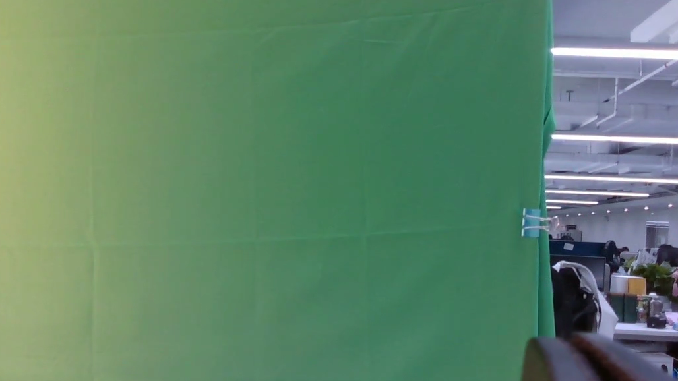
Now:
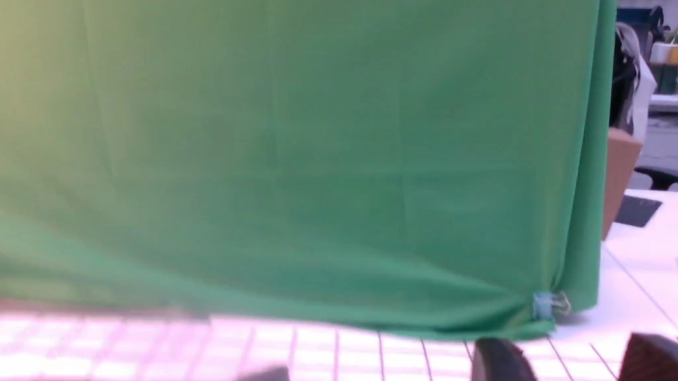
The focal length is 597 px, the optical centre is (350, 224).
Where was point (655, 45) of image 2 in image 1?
[613, 276]
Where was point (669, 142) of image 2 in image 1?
hidden
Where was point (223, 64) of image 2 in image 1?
[214, 354]
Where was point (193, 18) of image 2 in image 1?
[190, 315]
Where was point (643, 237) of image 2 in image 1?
out of view
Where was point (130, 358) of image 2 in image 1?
out of view
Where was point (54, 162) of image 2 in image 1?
out of view
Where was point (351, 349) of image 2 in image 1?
out of view
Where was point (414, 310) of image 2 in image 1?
out of view
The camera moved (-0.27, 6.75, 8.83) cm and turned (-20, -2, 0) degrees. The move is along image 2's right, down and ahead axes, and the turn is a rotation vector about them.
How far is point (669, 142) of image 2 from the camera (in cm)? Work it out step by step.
Match in image 1: hidden, so can't triangulate
Depth ≈ 300.2 cm
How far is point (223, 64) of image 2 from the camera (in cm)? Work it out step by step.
Match in image 1: (214, 354)
Lens distortion: small
With the camera's turn undone = (214, 354) rotated by (20, 2, 0) degrees = (238, 143)
Shift in y = 143 − 64 = 79 px
Pixels from centre = 143 − 224 = -81 px
Depth = (focal length × move down − pixels from centre × move ahead) ÷ shift = (597 × 6.75 − (-81) × 8.83) ÷ 79 = (4029.75 − (-715.23)) ÷ 79 = 4744.98 ÷ 79 = 60.1 cm
